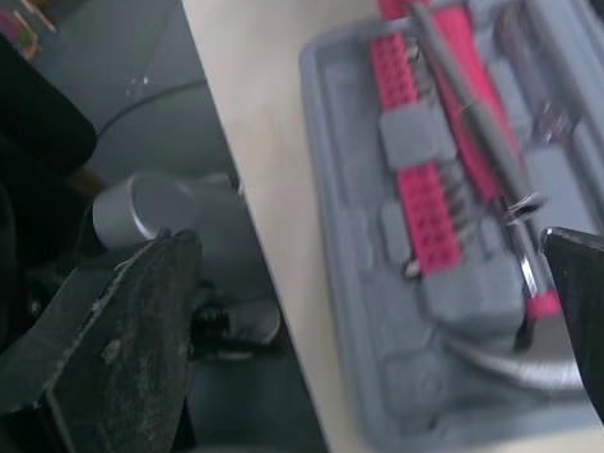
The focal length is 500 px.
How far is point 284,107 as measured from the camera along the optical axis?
285 mm

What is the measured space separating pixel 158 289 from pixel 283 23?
0.891 ft

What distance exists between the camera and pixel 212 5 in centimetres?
34.2

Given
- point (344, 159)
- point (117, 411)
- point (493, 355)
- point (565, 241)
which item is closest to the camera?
point (117, 411)

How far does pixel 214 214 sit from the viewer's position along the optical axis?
1.609 feet

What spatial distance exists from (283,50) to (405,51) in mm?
93

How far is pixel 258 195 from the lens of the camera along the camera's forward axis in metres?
0.262

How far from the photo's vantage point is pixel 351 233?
20.6 cm

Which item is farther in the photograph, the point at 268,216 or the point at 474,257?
the point at 268,216

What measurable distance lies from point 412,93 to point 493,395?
0.437 ft

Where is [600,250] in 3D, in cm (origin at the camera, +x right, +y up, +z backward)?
(4.7, -0.4, -7.6)

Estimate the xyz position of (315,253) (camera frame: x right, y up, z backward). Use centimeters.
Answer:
(0.6, -1.3, -24.1)

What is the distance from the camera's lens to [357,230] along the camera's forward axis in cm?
20.7

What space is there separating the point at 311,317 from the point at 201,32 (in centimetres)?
21.0

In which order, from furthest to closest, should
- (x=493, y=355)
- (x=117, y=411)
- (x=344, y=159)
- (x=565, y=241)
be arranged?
(x=344, y=159), (x=493, y=355), (x=565, y=241), (x=117, y=411)

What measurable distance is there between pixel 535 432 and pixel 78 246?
1.220 ft

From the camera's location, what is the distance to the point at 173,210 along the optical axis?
0.451 m

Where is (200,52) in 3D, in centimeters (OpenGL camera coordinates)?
(-6.4, 11.0, -32.3)

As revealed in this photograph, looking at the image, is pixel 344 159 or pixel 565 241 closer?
pixel 565 241

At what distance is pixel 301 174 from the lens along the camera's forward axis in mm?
261

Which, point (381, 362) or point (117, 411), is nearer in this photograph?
point (117, 411)

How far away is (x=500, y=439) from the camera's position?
6.68 inches

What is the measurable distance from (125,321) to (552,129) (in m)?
0.189
